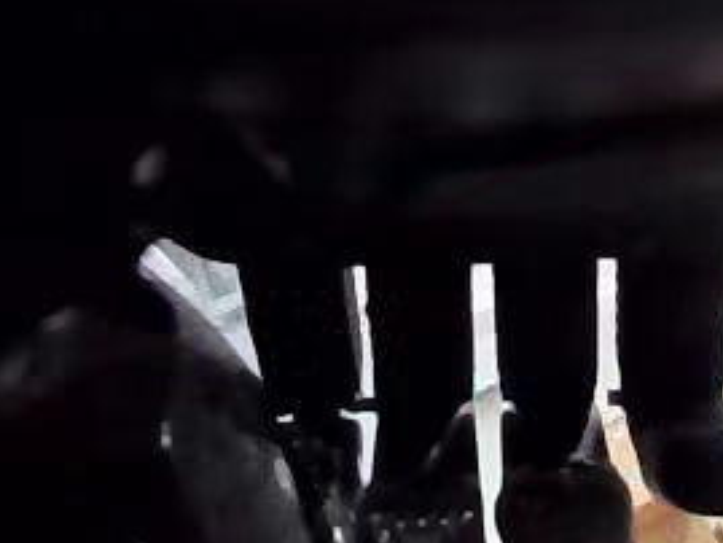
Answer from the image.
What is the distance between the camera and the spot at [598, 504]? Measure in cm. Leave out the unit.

11.0

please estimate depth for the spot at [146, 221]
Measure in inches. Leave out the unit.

2.7

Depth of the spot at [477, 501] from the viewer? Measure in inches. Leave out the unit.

4.2

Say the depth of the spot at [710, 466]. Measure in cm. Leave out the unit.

11.5

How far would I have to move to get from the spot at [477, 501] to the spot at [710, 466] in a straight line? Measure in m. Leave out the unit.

0.038

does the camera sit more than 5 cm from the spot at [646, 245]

yes

